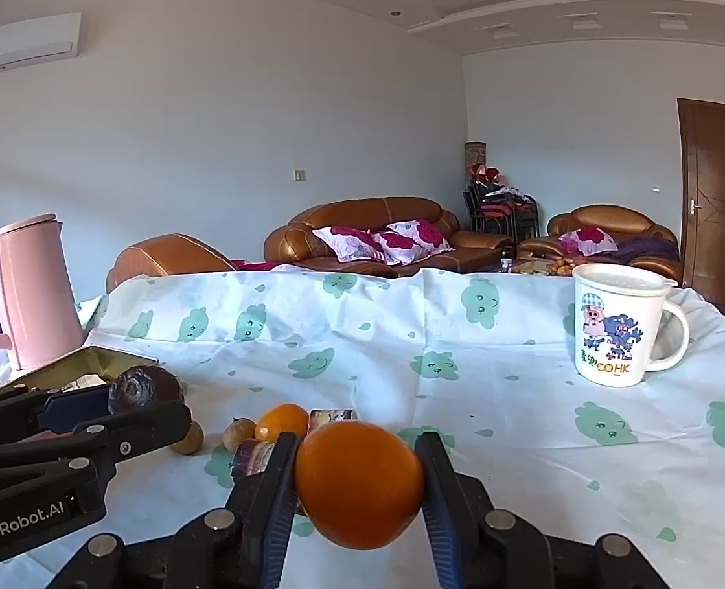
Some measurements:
What is the distance between the camera and the table at <643, 477>? [centimeters] Roughly is fine. Write numbers in words. -> eighteen centimetres
What's the depth of the white cartoon mug at <618, 329> in this frame? [centimeters] Roughly is fine. Write numbers in words. -> twenty-nine centimetres
Looking at this photo, what's the depth of the pink kettle at <24, 288>? [centimeters] Roughly is fine. Write numbers in words. -> forty-two centimetres
Report the depth value at point <427, 588>. [centimeters] Roughly is fine. Write numbers in words. -> fourteen centimetres
Tell me if point <129, 162> is beyond 500 centimetres from the camera. (yes/no) -> no
What's the depth to point <432, 364>? [centimeters] Roughly is fine. Write numbers in words. -> thirty-seven centimetres
